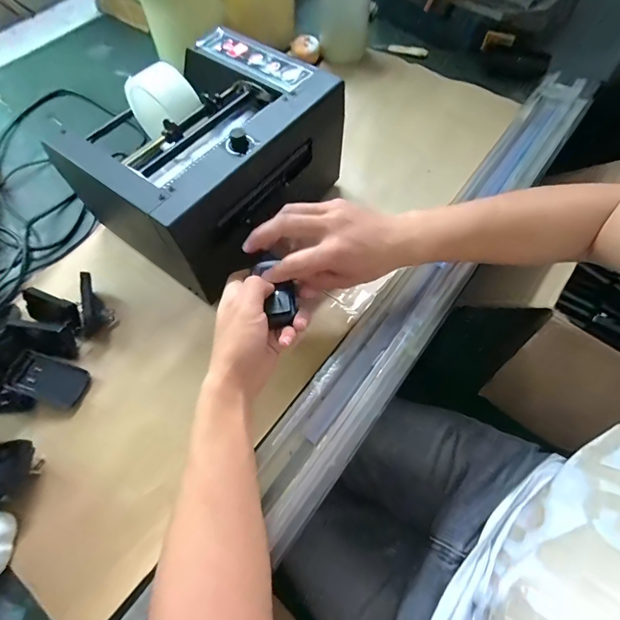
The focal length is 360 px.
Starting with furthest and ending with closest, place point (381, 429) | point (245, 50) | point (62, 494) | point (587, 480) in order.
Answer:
point (381, 429) > point (245, 50) > point (62, 494) > point (587, 480)

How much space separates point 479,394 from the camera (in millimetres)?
595

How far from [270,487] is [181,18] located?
67.2 cm

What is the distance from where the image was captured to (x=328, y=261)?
0.33m

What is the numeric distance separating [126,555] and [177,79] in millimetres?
474

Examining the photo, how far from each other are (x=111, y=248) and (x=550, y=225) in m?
0.50

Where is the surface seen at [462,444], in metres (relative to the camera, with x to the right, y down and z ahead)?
(0.203, 0.180, 0.486)

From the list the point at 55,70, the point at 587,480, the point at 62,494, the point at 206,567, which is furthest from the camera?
the point at 55,70

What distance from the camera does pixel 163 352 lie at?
1.350 feet

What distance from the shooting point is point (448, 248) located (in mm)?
357

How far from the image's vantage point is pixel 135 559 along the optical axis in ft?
1.05

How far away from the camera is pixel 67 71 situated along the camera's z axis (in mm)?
658

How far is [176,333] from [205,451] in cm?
18.1

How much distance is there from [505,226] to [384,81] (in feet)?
1.37

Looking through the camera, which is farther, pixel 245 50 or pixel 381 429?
pixel 381 429

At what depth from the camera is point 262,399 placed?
1.362ft

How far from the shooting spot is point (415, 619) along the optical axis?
1.325ft

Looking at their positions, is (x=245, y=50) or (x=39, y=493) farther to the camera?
(x=245, y=50)

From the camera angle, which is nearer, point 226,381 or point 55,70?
point 226,381

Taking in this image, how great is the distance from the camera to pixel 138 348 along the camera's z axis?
415 mm

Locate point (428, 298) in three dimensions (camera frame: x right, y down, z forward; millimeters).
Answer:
(135, -13, 415)

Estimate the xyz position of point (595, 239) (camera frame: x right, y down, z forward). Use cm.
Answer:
(27.3, -6.7, 34.8)

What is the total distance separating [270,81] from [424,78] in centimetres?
34.4
